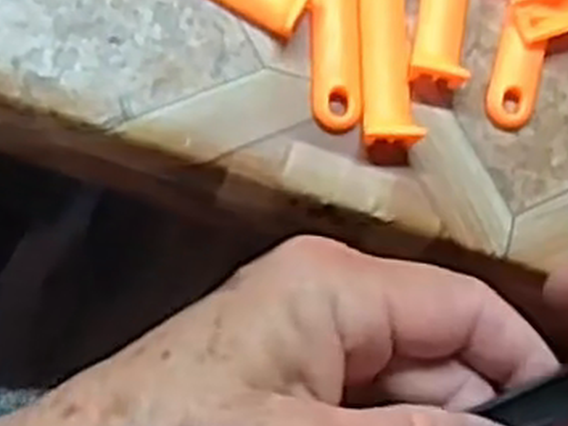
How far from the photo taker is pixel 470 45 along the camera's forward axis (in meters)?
0.304

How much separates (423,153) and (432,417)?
8.3cm

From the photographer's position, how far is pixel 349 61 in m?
0.295

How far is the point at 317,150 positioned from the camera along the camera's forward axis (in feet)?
0.956

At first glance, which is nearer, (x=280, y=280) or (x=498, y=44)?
(x=280, y=280)

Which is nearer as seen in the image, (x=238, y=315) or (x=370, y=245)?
(x=238, y=315)

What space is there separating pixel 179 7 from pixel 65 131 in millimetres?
49

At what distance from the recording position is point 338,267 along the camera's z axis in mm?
244

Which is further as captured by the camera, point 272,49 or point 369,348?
point 272,49

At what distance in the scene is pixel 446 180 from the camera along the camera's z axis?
0.968 feet

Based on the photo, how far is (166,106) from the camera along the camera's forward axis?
0.286m

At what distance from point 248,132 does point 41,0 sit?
0.070 metres

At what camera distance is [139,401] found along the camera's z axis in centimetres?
22.5

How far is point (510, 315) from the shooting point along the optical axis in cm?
26.1

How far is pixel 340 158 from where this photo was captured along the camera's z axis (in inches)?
11.51

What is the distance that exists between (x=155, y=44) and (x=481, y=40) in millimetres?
99

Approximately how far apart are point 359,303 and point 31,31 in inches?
4.82

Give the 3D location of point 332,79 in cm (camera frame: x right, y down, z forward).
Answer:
(1.4, -3.9, 29.2)

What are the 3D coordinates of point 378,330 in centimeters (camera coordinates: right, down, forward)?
(2.3, 2.9, 24.6)

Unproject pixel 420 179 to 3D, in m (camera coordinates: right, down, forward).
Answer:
(0.040, -0.010, 0.294)

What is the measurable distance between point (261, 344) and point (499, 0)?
0.463 feet
